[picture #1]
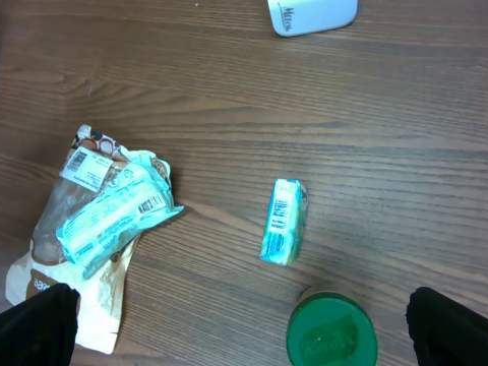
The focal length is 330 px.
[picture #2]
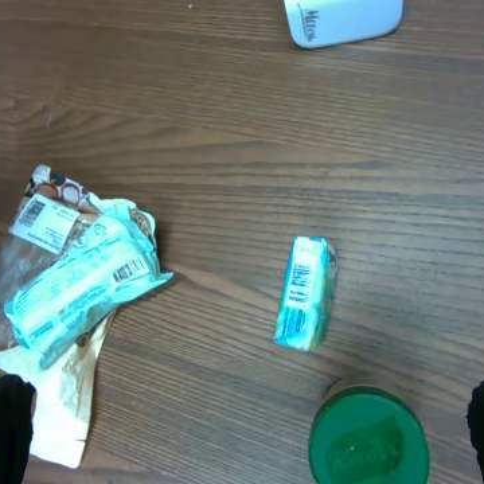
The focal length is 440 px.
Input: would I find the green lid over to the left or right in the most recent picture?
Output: right
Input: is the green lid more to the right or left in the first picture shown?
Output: right
